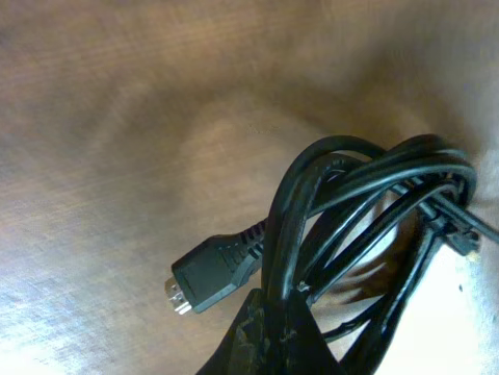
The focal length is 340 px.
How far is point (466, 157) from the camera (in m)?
0.194
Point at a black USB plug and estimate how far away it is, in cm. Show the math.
Location: (216, 266)
Edge pixels: (204, 241), (235, 288)
Apparent size = √((235 − 204)² + (288 − 241)²) = 56 px
Real size ≈ 2.4 cm
Depth = focal length × real size / apparent size = 340 × 2.4 / 56 = 14.6 cm
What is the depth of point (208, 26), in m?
0.148
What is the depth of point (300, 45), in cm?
15.8
